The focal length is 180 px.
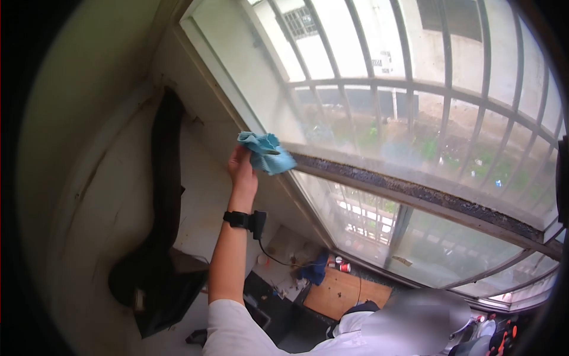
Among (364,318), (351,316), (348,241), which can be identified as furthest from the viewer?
(348,241)

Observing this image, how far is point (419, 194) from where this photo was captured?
0.35 metres

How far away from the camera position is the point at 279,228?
1841mm

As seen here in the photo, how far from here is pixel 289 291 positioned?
4.620 ft

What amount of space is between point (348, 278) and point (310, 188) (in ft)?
3.01

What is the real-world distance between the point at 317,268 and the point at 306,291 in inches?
9.72

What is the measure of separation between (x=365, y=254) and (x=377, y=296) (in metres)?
0.38

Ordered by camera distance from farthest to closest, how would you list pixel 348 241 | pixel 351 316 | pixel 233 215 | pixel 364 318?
pixel 348 241 > pixel 351 316 > pixel 364 318 > pixel 233 215

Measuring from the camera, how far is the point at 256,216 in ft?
1.35

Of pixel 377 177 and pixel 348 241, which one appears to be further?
pixel 348 241

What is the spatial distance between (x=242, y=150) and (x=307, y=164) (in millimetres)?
200

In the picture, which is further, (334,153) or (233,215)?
(334,153)

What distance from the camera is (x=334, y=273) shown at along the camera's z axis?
1.35 meters

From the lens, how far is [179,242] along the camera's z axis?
1.05m

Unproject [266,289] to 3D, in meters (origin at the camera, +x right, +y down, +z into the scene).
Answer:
(-0.246, 0.977, 1.447)

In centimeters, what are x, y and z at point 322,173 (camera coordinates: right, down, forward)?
(8.1, -2.6, 51.8)

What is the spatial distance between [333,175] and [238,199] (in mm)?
259

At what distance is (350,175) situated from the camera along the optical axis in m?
0.46

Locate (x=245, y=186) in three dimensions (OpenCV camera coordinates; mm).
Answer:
(-114, 11, 420)

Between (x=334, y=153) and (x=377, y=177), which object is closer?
(x=377, y=177)

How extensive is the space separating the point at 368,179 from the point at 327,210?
2.466 feet

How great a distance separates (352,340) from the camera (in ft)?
0.98

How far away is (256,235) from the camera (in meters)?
0.41
